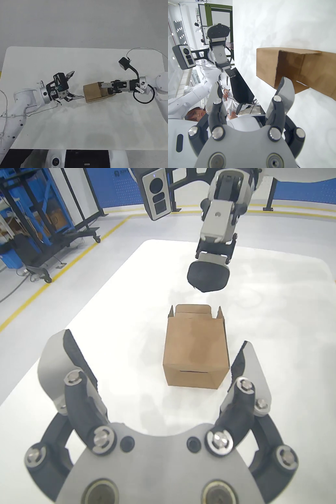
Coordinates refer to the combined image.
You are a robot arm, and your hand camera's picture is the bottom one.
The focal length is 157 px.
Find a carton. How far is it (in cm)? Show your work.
Pixel: (195, 349)
Edges: (164, 343), (227, 348)
Size in the image = √((227 − 164)² + (348 − 343)²) = 63 px
Real size ≈ 8.2 cm
Distance from the camera = focal length × real size ÷ size in the image = 157 × 8.2 ÷ 63 = 20.4 cm
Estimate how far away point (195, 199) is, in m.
2.37
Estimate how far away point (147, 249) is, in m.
0.55
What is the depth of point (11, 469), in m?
0.20
